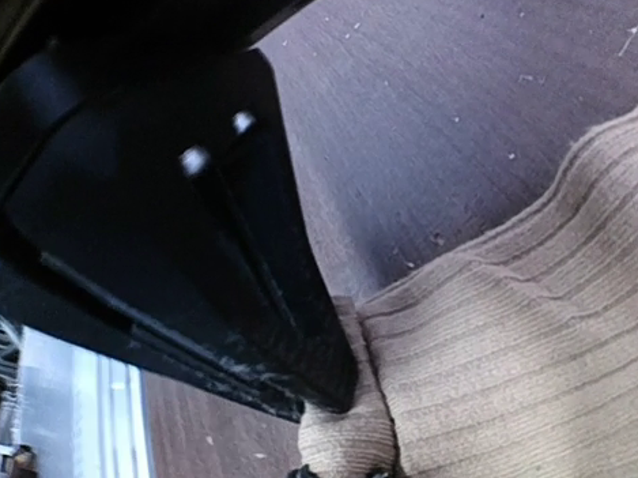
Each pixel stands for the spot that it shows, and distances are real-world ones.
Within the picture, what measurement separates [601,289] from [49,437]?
0.458 meters

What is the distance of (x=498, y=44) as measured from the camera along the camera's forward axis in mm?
110

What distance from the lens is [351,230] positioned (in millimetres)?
133

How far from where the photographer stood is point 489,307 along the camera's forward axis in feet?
0.287

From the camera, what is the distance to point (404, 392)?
3.74 inches

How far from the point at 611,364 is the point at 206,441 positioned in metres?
0.143

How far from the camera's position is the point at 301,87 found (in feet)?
0.606

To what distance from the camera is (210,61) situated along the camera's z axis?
6.7cm

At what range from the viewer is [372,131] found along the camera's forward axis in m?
0.140

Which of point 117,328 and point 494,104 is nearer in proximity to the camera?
point 117,328

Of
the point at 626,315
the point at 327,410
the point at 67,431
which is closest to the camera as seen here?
the point at 626,315

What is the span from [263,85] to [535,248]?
0.201 feet

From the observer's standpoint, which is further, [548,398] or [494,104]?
[494,104]

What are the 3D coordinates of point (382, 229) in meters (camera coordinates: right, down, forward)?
(0.017, -0.003, 0.123)

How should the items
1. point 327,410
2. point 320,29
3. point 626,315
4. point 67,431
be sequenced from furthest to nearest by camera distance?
point 67,431
point 320,29
point 327,410
point 626,315

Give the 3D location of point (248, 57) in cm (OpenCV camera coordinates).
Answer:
(-1.3, -3.3, 7.8)

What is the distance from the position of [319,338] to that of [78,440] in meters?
0.287

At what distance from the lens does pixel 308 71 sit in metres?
0.185

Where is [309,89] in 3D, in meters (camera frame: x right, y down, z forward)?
(-0.004, -0.060, 0.178)

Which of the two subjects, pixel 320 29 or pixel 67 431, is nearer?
pixel 320 29

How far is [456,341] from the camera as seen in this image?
9.0 centimetres

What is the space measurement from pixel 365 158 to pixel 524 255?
0.065 m

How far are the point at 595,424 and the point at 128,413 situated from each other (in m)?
0.228
